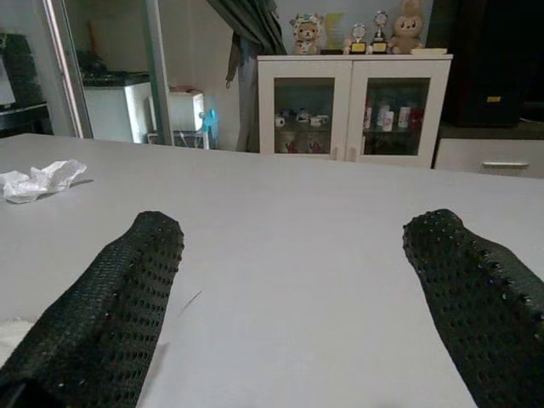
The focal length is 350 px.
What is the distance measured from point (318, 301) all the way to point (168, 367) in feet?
0.397

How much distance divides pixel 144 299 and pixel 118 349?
0.013m

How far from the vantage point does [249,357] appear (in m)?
0.227

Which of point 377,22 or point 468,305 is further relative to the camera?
point 377,22

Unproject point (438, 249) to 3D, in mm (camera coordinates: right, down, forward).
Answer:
(43, 13, 89)

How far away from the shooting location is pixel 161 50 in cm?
133.8

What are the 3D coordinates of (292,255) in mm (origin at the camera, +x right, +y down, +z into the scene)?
(21, 55, 341)

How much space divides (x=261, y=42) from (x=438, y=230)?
4.363 feet

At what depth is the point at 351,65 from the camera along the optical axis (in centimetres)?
107.8

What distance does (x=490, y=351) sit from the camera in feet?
0.227

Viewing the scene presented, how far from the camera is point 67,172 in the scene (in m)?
0.505

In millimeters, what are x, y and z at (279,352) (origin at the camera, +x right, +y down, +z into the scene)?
(5, 103, 230)

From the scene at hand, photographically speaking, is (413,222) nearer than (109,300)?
No

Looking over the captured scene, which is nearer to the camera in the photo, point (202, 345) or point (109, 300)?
point (109, 300)

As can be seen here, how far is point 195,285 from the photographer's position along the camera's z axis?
299 mm

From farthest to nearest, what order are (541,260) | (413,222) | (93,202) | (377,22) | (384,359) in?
(377,22)
(93,202)
(541,260)
(384,359)
(413,222)

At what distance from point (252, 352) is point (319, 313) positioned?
6.1 cm

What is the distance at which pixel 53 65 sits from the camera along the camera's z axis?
127.0 centimetres

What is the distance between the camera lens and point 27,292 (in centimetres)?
29.4

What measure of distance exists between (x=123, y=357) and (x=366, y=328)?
0.709ft

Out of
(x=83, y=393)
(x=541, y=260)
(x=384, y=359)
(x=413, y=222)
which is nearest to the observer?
(x=83, y=393)

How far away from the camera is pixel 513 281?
0.066 metres

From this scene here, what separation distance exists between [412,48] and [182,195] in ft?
3.517
